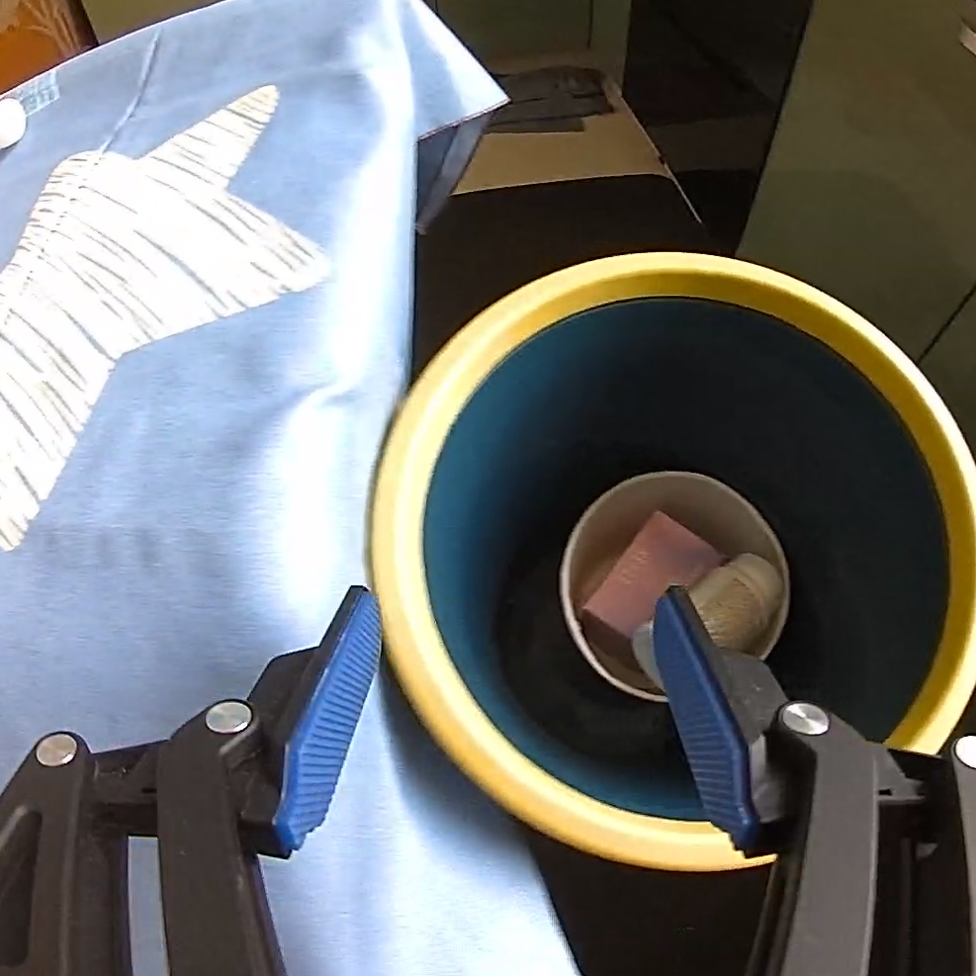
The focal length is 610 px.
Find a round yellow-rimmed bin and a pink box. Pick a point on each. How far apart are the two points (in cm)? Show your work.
Round yellow-rimmed bin: pixel (606, 372), depth: about 27.3 cm
Pink box: pixel (666, 555), depth: about 34.3 cm
Offset in the image plane: about 10.7 cm
Depth offset = 34.3 - 27.3 = 7.0 cm
Total distance = sqrt(offset in the image plane^2 + depth offset^2) = sqrt(10.7^2 + 7.0^2) = 12.8 cm
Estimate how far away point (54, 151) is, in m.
0.245
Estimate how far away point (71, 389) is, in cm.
16.8
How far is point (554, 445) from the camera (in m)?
0.301
